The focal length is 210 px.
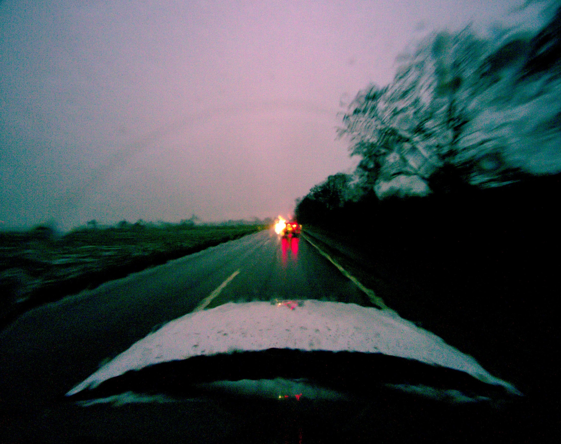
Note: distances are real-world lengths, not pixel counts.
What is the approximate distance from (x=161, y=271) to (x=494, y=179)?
14210 millimetres

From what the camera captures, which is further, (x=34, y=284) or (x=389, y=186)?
(x=389, y=186)

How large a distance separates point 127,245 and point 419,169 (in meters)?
35.0

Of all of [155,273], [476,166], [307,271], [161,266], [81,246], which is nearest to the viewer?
[307,271]

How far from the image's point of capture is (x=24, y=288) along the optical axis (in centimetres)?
923

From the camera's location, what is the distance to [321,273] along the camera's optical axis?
6137 millimetres

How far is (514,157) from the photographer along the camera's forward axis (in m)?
9.15

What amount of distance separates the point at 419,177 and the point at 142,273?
60.6ft

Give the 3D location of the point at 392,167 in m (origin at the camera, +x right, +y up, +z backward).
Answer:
(8.16, 3.94, -15.82)

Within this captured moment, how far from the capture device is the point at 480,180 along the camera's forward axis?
34.1 ft

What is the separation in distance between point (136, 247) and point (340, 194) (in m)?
33.0

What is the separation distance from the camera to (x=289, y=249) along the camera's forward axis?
21.8m

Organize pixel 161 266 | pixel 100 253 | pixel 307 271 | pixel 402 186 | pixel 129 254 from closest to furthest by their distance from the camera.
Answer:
pixel 307 271
pixel 161 266
pixel 402 186
pixel 129 254
pixel 100 253

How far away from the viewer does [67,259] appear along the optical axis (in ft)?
57.8

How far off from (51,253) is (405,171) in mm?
35690

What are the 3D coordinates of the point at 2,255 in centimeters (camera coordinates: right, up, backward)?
(-2811, -344, -2093)

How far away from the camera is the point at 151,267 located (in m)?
7.83

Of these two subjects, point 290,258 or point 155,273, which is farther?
point 290,258

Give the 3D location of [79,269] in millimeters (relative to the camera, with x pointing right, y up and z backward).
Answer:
(-12819, -2995, -13098)

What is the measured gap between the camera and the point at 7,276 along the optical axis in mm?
11500

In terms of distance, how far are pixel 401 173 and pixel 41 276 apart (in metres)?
23.3

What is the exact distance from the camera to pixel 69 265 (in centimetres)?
1426

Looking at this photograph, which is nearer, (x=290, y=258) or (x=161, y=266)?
(x=161, y=266)
